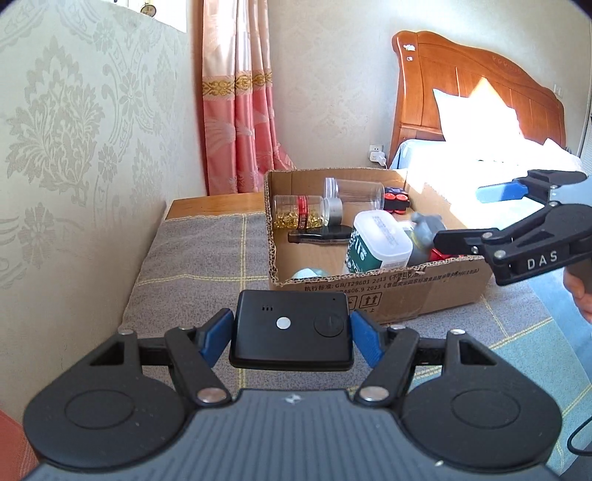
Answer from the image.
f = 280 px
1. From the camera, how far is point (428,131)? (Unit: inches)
around 48.6 in
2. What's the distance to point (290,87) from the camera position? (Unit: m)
around 1.233 m
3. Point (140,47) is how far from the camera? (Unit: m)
around 0.292 m
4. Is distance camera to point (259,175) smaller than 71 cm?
no
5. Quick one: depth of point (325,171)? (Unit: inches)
around 16.7 in
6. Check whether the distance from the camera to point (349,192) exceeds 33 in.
no
